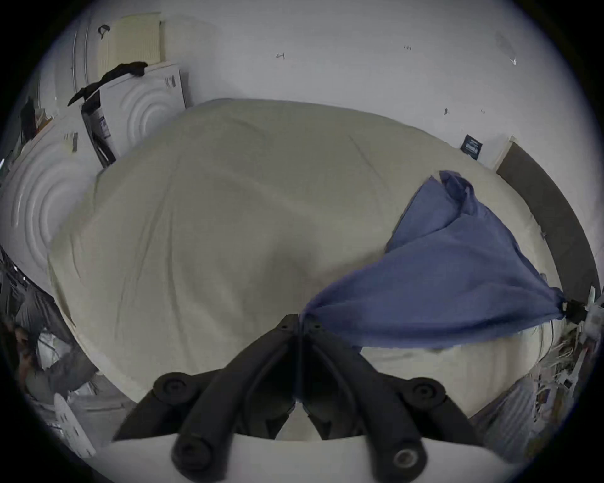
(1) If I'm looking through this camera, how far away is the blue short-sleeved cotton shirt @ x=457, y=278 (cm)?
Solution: Roughly 18.6 cm.
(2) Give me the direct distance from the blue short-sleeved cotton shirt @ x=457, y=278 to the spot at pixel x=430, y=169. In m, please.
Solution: Roughly 0.367 m.
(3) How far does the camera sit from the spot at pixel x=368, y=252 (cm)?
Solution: Roughly 22.2 cm.
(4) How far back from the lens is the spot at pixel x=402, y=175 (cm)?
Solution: Roughly 34.6 cm.
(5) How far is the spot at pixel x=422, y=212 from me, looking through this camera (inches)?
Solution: Roughly 10.7 in.
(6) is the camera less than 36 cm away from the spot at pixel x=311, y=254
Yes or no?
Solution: Yes.
